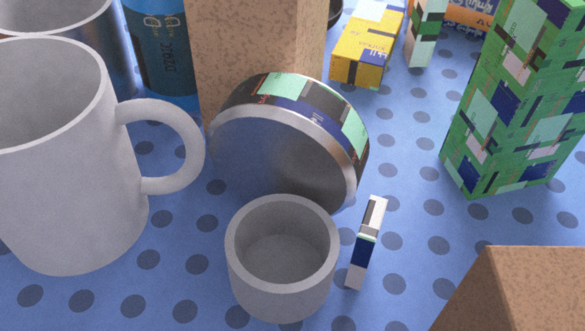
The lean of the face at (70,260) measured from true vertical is 1°.
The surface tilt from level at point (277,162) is 90°.
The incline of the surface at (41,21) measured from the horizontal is 89°.
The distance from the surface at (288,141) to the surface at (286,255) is 7.0 centimetres.
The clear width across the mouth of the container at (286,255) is 4.7 centimetres.
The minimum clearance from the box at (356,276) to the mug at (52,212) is 8.7 centimetres.
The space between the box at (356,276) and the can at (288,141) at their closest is 0.9 centimetres.
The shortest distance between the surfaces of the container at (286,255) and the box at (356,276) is 0.6 centimetres.
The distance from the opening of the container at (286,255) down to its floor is 3.2 centimetres.
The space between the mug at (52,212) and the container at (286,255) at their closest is 3.3 centimetres.
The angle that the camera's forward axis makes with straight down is 41°.
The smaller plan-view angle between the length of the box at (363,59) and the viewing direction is 18°.
